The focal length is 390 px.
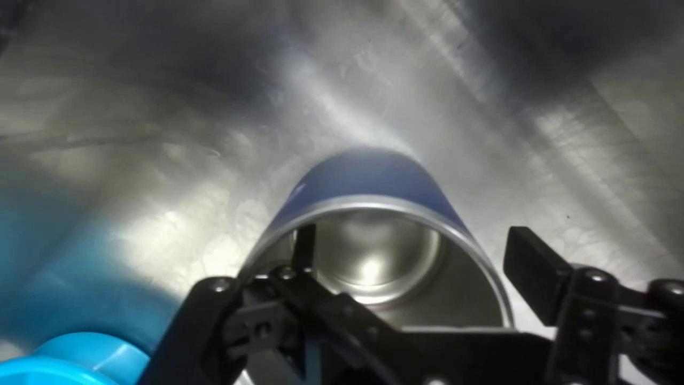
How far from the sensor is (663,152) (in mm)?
187

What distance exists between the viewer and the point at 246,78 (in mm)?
195

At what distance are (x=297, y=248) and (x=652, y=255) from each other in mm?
187

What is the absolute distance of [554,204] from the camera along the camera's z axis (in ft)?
0.654

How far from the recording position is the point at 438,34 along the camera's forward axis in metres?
0.181

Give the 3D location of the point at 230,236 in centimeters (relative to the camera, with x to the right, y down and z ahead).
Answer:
(-6.2, 2.3, 21.9)

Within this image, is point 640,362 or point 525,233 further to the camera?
point 525,233

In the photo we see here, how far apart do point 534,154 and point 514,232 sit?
57mm

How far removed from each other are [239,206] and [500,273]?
5.75 inches

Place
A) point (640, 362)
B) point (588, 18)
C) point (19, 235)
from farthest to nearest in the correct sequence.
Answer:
point (19, 235) > point (588, 18) > point (640, 362)

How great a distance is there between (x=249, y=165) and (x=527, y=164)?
0.465 ft

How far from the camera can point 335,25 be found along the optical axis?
0.185m

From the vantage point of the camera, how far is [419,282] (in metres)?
0.211

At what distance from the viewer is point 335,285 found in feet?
0.711

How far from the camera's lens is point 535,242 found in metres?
0.143

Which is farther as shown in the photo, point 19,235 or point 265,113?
point 19,235

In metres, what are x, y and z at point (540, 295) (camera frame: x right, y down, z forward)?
(0.069, 0.035, 0.137)
